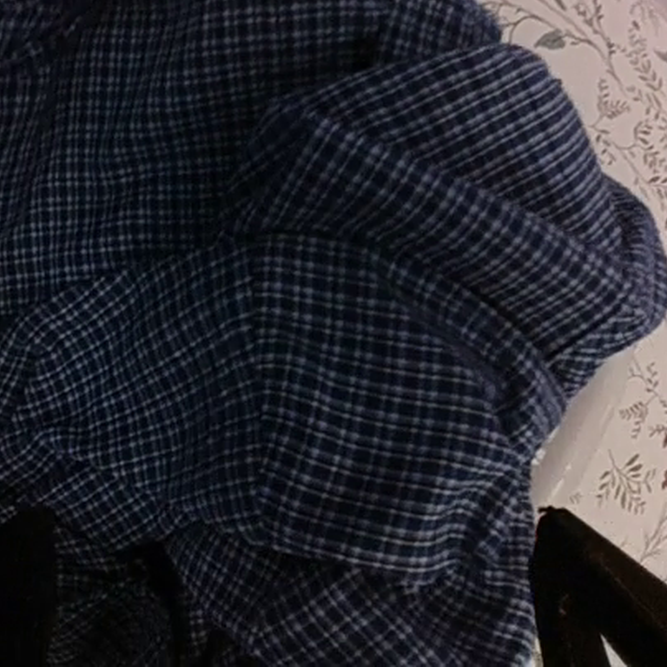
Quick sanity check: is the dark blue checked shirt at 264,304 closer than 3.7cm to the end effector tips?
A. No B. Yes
A. No
